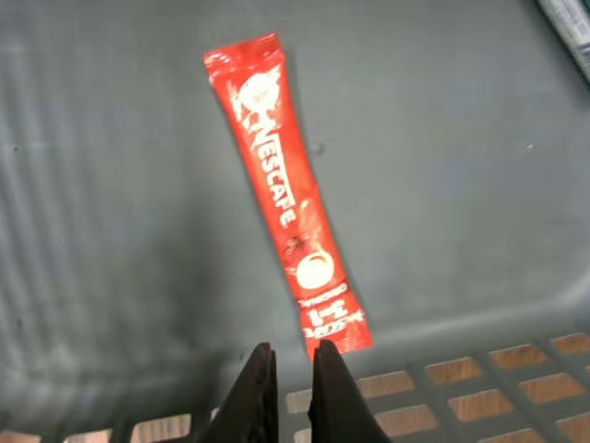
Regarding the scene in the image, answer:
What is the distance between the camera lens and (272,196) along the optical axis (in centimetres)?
18.6

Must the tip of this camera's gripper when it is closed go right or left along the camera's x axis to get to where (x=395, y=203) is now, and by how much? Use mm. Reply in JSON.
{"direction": "right", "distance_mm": 50}

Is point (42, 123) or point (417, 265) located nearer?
point (42, 123)

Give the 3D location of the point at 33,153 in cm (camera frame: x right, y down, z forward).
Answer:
(-11.4, -3.0, 17.3)

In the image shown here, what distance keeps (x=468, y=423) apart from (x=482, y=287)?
74mm

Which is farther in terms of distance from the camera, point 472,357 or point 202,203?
point 472,357

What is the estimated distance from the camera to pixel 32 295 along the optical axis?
187 mm

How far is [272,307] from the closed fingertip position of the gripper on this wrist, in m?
0.110

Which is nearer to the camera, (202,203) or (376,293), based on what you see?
(202,203)

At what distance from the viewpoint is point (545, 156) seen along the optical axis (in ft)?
0.676

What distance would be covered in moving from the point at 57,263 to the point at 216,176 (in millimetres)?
85

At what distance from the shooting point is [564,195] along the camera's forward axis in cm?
21.2

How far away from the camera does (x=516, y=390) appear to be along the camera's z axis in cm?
18.6

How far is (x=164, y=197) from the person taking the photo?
18.5 cm

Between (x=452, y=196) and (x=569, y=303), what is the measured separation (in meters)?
0.099

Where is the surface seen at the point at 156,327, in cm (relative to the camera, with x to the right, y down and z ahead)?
(-6.9, 5.3, 19.9)

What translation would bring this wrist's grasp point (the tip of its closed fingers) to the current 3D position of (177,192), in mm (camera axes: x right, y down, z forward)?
(-54, -47, 90)

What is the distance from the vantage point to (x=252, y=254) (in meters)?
0.197

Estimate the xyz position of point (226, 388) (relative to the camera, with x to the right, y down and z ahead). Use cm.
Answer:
(-3.6, 8.8, 21.0)

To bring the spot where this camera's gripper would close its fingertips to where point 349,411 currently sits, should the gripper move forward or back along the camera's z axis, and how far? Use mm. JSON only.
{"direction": "back", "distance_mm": 30}

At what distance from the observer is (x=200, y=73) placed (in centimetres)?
17.5

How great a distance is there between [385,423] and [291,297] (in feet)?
0.237

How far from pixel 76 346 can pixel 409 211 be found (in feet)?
0.585

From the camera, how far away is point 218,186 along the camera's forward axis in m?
0.187

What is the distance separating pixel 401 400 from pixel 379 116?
0.136 metres
